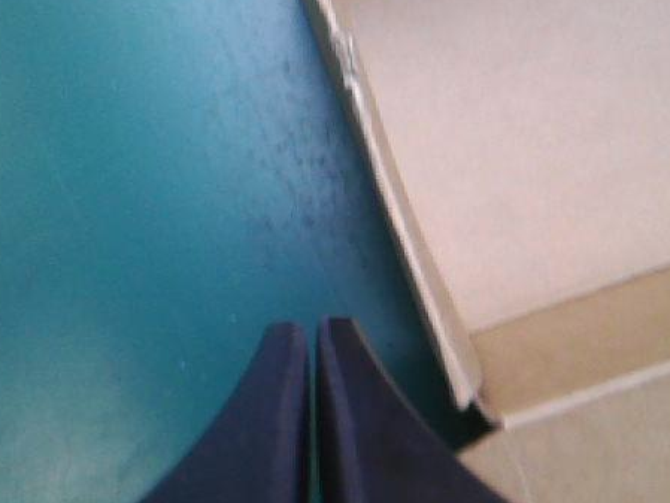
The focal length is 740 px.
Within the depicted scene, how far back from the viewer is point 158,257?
32.9cm

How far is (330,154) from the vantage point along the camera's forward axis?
33.0 cm

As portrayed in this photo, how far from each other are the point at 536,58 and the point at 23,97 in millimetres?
234

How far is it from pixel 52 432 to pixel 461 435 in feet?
0.581

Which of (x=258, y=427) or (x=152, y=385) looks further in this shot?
(x=152, y=385)

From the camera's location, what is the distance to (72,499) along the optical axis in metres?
0.328

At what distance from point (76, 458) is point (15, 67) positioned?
0.177 m

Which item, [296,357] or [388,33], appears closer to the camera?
[296,357]

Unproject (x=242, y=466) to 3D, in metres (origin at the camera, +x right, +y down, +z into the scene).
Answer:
(-0.010, 0.022, 0.078)

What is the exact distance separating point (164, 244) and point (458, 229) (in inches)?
5.15

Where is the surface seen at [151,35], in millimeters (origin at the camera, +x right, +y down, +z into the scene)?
(-84, -100, 330)

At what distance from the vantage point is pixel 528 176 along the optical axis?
329 mm

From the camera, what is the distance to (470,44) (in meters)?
0.329

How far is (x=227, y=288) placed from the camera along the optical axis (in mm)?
329

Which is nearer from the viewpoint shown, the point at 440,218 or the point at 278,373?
the point at 278,373

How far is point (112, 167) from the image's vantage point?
329mm

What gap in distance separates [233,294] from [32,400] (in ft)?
0.325

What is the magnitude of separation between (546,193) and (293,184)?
0.367 feet

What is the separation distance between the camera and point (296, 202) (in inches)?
12.96

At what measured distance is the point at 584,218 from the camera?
0.329 meters

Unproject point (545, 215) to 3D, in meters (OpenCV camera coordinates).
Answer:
(0.092, -0.016, 0.328)
